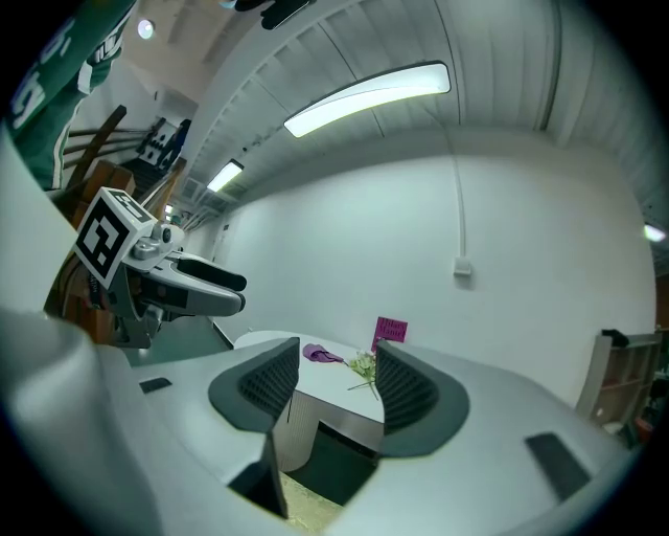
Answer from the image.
- What is the distance between the camera and the point at (214, 156)?
[A] 2.7ft [B] 5.7ft
- B
- Which would the camera see as farther away: the point at (290, 296) or the point at (259, 284)?
[A] the point at (290, 296) [B] the point at (259, 284)
- B
- Seen from the camera, which is farther off, the point at (301, 147) or the point at (315, 314)?
[A] the point at (315, 314) [B] the point at (301, 147)
- B
- How far apart are the point at (259, 284) and the point at (296, 294) in real space, point to point?
[A] 4.0ft [B] 2.8ft [C] 1.9ft [D] 5.7ft
- C
- is the point at (296, 294) closer than 3ft to the camera
[A] No [B] Yes
- A
- Estimate how far from the lens the point at (295, 161) is.
[A] 5.8ft [B] 3.2ft [C] 1.7ft
- A
